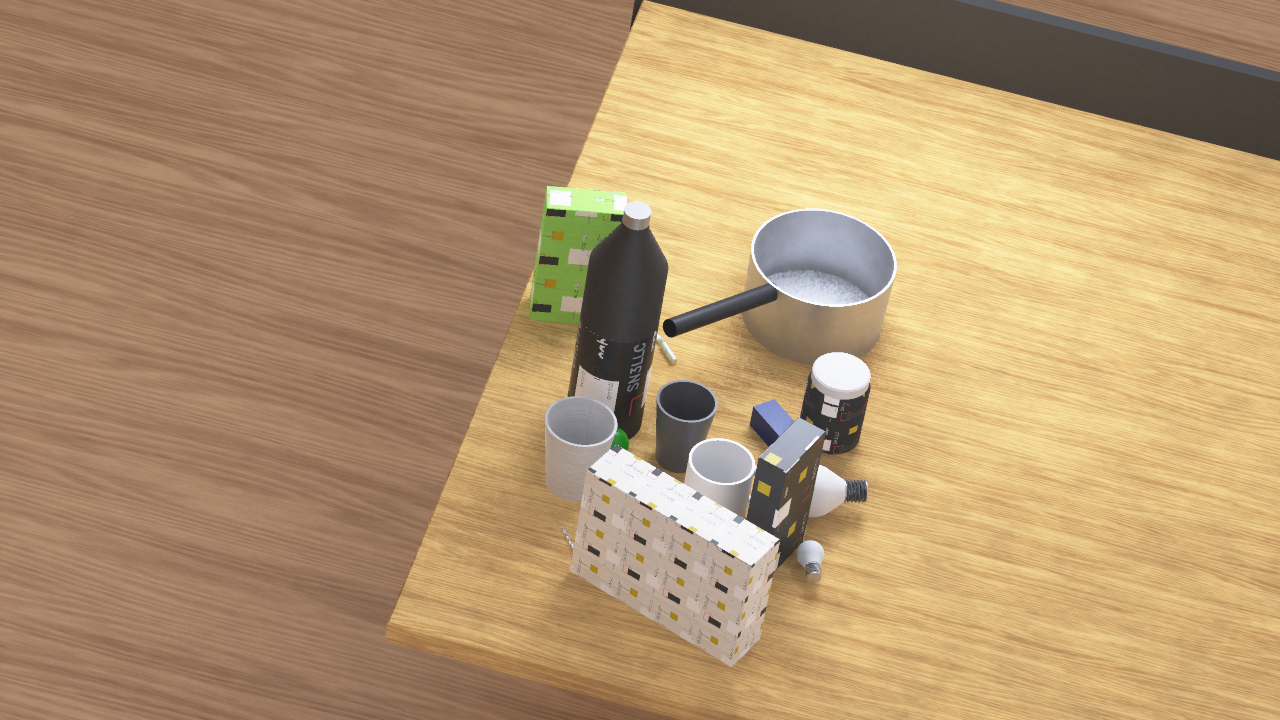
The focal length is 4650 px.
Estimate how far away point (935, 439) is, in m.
5.30
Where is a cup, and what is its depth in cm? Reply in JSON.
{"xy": [682, 421], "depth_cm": 514.4}
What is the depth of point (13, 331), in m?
6.53
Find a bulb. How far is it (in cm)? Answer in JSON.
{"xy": [811, 559], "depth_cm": 510.1}
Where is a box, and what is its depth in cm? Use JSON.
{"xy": [787, 485], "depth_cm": 500.9}
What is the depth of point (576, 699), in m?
6.14
